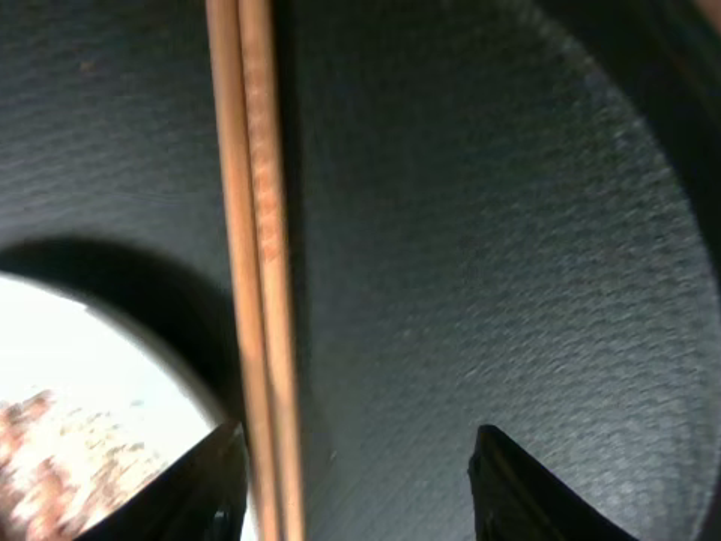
Operator: How far is the chopsticks at [253, 226] from me, looking through this camera?
1: 29 cm 2: 15 cm
Robot: 2: 15 cm
Operator: How far away does the spot at [642, 29] sit from the point where this was shot?
1: 24 cm 2: 12 cm 3: 17 cm
Robot: 2: 12 cm
Operator: Does the spot at [550, 217] fall at a range of less than 8.8 cm from the camera?
1: Yes 2: No
Robot: 2: No
Operator: Report the depth value at the spot at [597, 108].
1: 60 cm 2: 36 cm 3: 13 cm 4: 22 cm
Robot: 3: 13 cm
Operator: Which is further into the scene, the spot at [500, 516] or the spot at [473, 83]?
1: the spot at [473, 83] 2: the spot at [500, 516]
Robot: 1: the spot at [473, 83]
Operator: What's the camera's distance to the spot at [595, 296]?
1: 8 cm 2: 14 cm 3: 26 cm 4: 48 cm
Robot: 2: 14 cm
